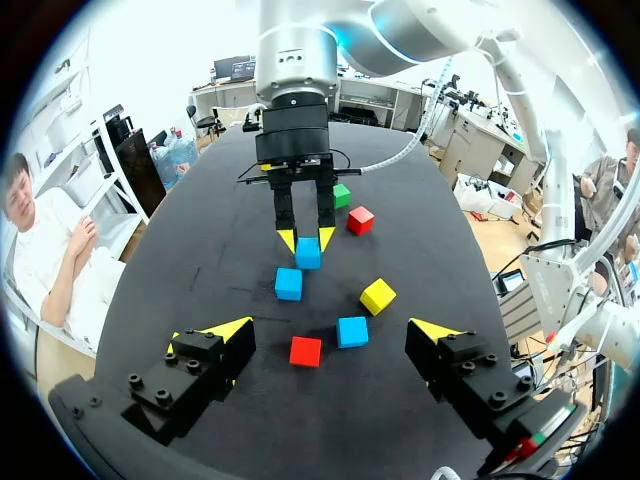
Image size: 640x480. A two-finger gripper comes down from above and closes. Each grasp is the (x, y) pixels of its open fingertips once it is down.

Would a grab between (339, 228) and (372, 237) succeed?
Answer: No

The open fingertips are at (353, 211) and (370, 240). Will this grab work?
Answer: Yes

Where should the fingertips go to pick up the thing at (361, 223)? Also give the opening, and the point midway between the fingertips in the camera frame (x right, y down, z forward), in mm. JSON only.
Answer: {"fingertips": [[343, 220], [375, 230]], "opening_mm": 55, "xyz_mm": [49, -33, 346]}

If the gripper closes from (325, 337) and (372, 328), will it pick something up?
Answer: Yes

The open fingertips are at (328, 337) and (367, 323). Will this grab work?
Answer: Yes

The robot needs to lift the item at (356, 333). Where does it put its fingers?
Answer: [[327, 336], [371, 333]]

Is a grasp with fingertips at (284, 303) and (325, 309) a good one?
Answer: No

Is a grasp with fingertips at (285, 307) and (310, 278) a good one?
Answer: Yes

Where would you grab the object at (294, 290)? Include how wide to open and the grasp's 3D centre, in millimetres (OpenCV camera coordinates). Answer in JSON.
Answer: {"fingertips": [[271, 286], [310, 289]], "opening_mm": 53, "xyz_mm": [-51, 57, 266]}

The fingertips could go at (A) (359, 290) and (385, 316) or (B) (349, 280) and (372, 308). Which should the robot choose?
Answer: A

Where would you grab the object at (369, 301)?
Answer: [[365, 285], [391, 312]]

